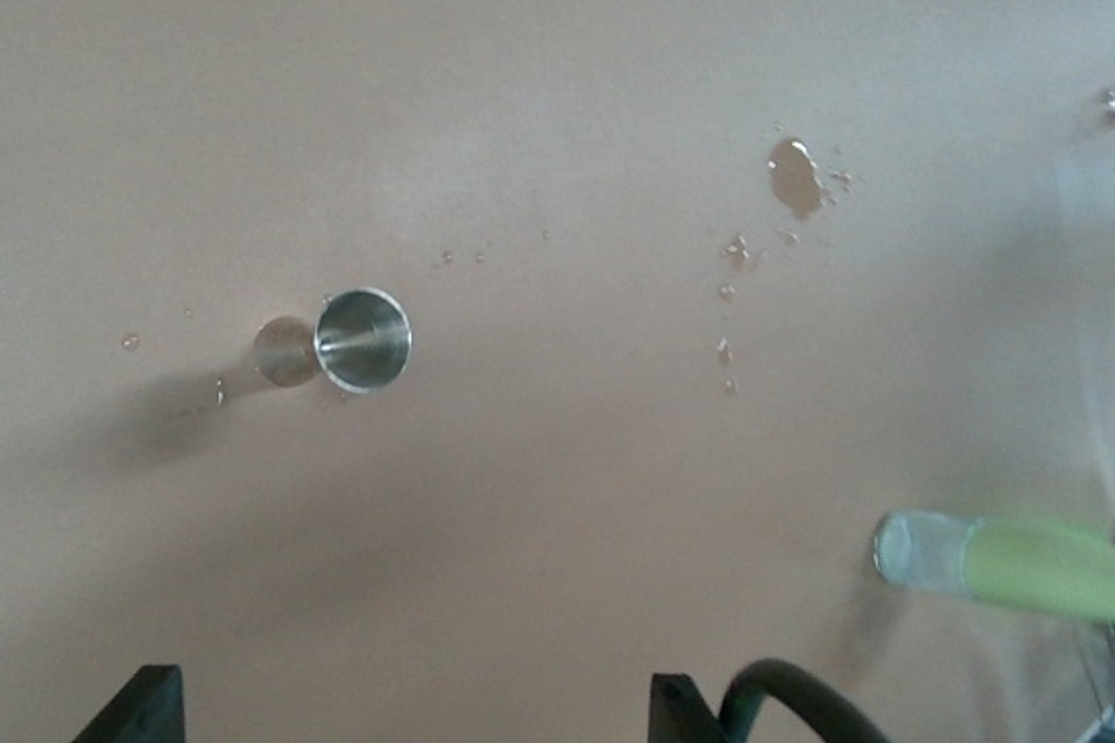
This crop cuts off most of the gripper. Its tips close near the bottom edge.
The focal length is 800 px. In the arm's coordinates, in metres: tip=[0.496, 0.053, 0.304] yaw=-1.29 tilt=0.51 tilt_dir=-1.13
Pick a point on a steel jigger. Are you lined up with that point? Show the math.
Steel jigger: pixel (342, 342)
Spot straight below the gripper: (177, 524)
Error right in the picture ≈ 0.062 m
Error up in the picture ≈ 0.095 m
Picture right, in the arm's axes = (cos(yaw), sin(yaw)) = (cos(-1.29), sin(-1.29)) = (0.277, -0.961)
Picture up, in the arm's axes = (-sin(yaw), cos(yaw)) = (0.961, 0.277)
Move = error right · picture right + error up · picture up = 0.062 · (0.277, -0.961) + 0.095 · (0.961, 0.277) = (0.108, -0.033) m
Target = tip + move = (0.496, 0.053) + (0.108, -0.033) = (0.604, 0.020) m
Distance to move = √(0.108² + (-0.033)²) = 0.113 m
Lined up (within 0.02 m)? 0.113 ≥ 0.02, so no
